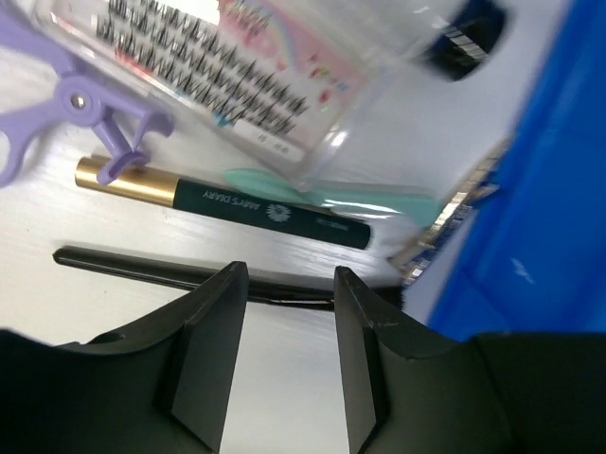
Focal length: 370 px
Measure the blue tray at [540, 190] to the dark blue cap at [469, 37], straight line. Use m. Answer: Approx. 0.073 m
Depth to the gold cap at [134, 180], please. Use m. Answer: Approx. 0.156 m
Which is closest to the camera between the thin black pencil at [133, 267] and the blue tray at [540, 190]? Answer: The blue tray
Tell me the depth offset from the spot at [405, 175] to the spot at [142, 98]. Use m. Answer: Approx. -0.029 m
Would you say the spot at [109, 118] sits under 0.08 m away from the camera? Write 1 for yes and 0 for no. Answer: 0
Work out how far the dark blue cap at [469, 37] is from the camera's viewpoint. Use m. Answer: Approx. 0.122 m
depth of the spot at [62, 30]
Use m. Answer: Approx. 0.135 m
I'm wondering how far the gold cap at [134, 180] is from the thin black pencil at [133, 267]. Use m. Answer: Approx. 0.048 m
